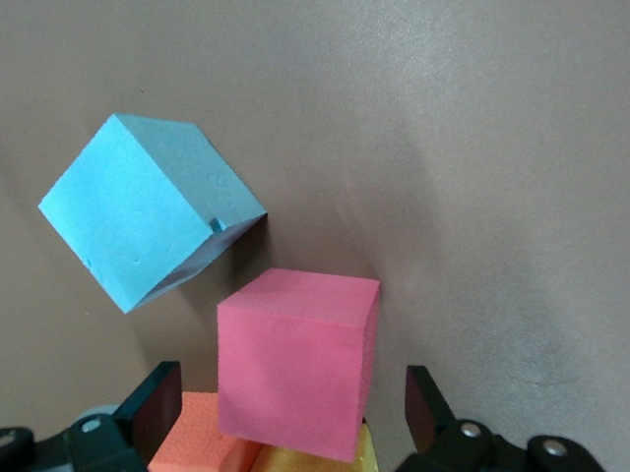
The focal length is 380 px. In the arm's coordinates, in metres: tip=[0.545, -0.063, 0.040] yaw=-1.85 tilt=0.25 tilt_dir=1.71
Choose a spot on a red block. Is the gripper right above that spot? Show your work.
Red block: pixel (296, 360)
Going straight down, the gripper lands at: (294, 384)
Offset right in the image ≈ 0.005 m
Offset up in the image ≈ 0.017 m
Image right, in the arm's axes = (cos(yaw), sin(yaw)) = (cos(-1.85), sin(-1.85)) = (-0.276, -0.961)
Image up, in the arm's axes = (-sin(yaw), cos(yaw)) = (0.961, -0.276)
Move = offset right × image right + offset up × image up = 0.005 × (-0.276, -0.961) + 0.017 × (0.961, -0.276) = (0.015, -0.009) m
Goal = tip + move = (0.545, -0.063) + (0.015, -0.009) = (0.560, -0.072) m
Distance to move = √(0.015² + (-0.009)²) = 0.017 m
Lined up (within 0.02 m)? 0.017 < 0.02, so yes
